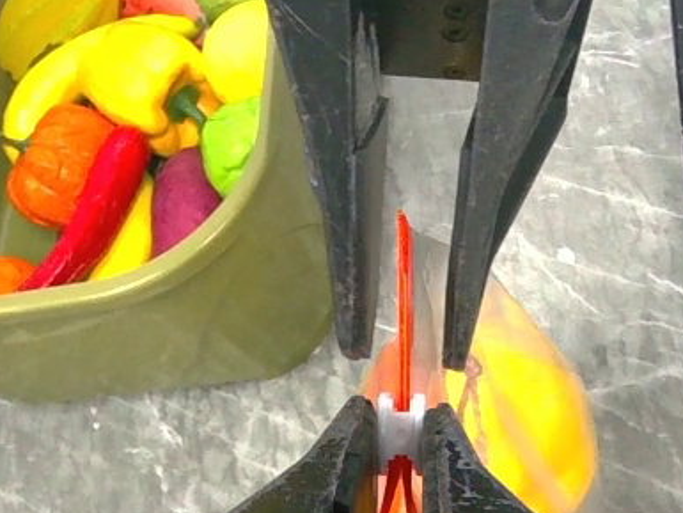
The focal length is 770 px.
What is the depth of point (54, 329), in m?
0.33
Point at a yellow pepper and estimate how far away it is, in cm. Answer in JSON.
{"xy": [142, 82], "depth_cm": 45.8}
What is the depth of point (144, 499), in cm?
44.6
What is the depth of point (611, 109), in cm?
49.0
